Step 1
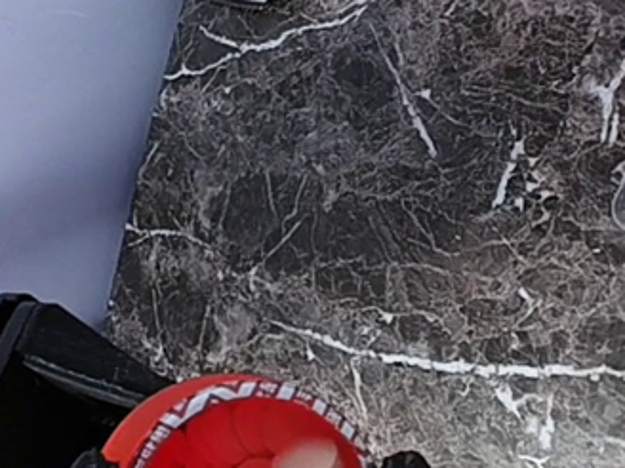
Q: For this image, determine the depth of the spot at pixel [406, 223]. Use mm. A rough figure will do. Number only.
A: 397
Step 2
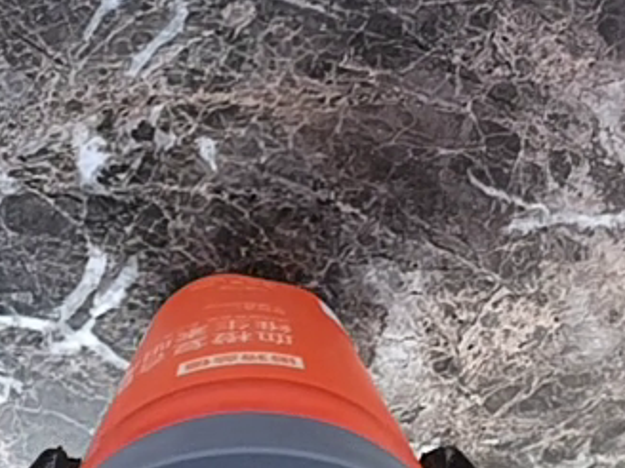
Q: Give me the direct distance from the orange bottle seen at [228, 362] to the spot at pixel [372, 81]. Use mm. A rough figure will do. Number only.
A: 99
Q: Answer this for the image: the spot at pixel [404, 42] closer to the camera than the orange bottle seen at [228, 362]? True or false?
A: False.
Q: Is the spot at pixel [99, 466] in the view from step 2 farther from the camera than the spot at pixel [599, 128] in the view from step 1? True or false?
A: False.
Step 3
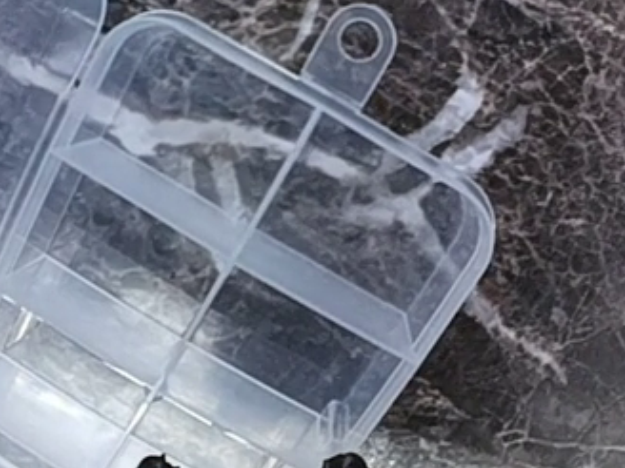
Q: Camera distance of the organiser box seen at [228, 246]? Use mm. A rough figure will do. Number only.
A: 112
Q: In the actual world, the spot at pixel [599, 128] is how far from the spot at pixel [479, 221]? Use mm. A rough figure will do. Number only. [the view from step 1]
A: 85
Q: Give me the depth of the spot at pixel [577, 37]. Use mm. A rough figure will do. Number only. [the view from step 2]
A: 172
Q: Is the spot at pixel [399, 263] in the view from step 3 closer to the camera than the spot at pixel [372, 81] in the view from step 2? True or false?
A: True.
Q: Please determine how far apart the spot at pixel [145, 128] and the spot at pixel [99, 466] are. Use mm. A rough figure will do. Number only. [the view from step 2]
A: 109
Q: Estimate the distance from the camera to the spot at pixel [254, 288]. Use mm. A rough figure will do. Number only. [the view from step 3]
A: 113
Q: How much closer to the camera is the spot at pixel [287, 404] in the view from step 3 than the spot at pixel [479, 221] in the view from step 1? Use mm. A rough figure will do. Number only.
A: 239
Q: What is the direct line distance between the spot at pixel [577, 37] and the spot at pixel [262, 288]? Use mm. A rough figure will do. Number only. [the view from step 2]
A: 113
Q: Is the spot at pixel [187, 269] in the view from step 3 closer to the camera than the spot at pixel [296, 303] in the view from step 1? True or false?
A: True.
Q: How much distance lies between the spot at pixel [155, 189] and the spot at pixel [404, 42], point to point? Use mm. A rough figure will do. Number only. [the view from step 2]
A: 76
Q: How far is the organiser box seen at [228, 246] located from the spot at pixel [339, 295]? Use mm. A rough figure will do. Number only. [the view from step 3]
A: 21
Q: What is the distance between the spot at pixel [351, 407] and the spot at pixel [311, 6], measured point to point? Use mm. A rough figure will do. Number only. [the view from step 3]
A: 71
